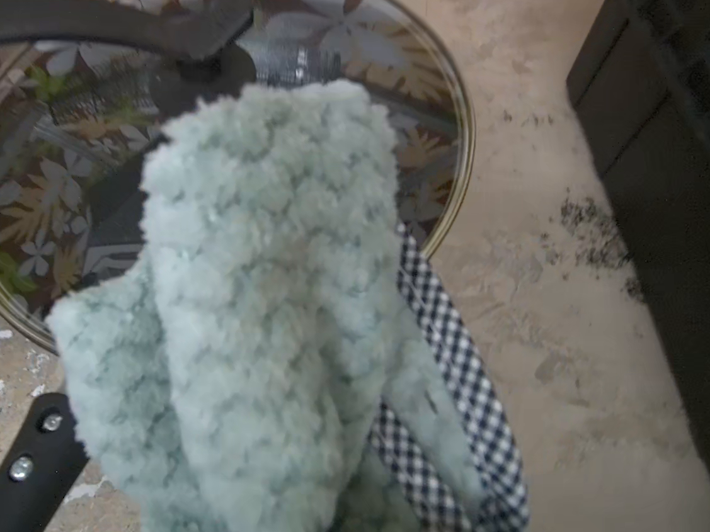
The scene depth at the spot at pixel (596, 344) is 0.302m.
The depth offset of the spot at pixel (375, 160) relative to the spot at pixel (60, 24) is -0.080m.
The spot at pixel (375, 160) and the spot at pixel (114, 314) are 0.057m apart.
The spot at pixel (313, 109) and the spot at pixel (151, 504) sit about 0.083m from each other.
